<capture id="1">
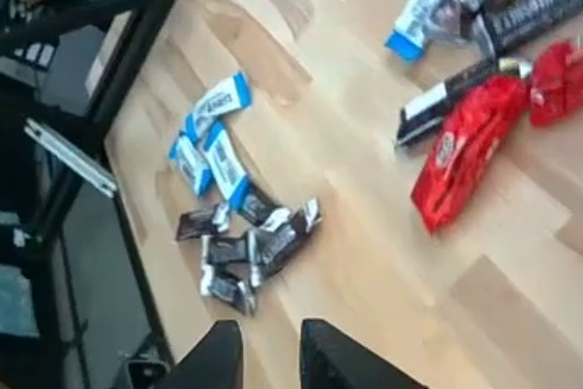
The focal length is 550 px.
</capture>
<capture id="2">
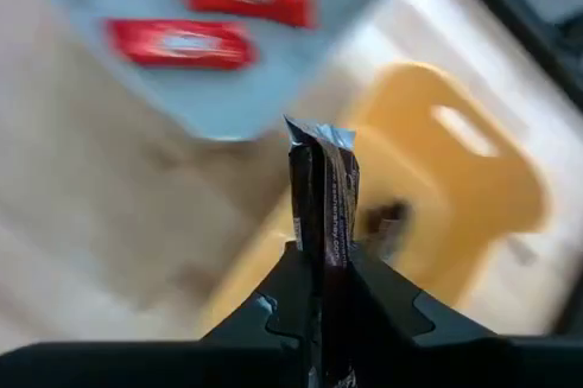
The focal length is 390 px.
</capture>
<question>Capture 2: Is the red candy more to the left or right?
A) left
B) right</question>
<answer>A</answer>
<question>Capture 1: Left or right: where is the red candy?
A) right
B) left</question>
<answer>A</answer>
